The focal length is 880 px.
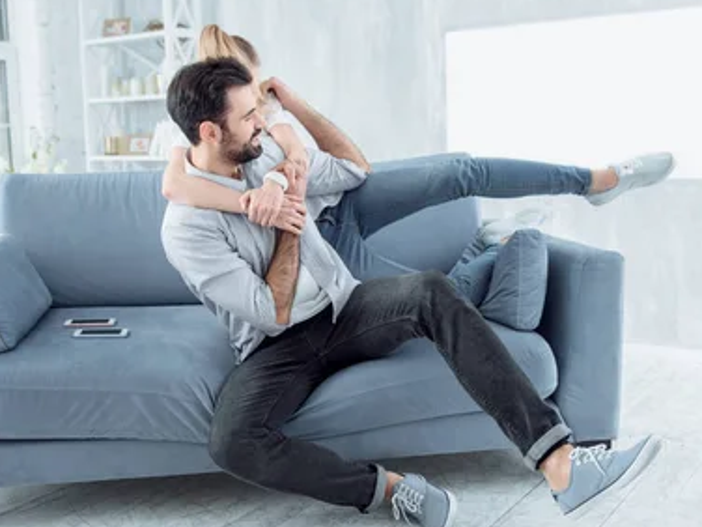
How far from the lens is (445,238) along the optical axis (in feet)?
9.20

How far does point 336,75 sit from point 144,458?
115 inches

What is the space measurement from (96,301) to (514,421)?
4.71 ft

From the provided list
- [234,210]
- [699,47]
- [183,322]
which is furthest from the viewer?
[699,47]

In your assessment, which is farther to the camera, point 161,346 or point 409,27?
point 409,27

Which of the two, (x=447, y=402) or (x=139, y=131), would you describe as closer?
(x=447, y=402)

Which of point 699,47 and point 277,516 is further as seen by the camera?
point 699,47

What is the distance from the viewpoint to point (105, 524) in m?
2.18

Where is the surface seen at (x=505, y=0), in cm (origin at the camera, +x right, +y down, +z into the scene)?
(69, -119, 400)

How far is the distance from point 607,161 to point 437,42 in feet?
3.24

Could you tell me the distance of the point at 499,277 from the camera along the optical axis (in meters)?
2.41

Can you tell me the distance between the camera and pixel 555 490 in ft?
6.25

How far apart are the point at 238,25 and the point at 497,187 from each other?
10.0ft

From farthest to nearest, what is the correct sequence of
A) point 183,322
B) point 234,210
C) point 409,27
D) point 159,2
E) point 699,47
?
point 159,2 > point 409,27 > point 699,47 > point 183,322 > point 234,210

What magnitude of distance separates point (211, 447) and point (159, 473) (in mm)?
227

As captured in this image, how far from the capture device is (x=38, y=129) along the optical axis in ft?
18.1

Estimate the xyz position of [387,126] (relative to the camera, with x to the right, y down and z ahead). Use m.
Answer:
(0.18, -0.70, 4.51)

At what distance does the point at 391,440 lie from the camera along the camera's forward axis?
2.27 meters

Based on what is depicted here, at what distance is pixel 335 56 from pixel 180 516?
3012 mm

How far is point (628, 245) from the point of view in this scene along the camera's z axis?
12.8 ft

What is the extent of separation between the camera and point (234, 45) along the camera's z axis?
253 centimetres

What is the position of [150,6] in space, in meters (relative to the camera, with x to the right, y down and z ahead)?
(-1.26, -1.62, 5.40)

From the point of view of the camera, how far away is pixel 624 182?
2.54m
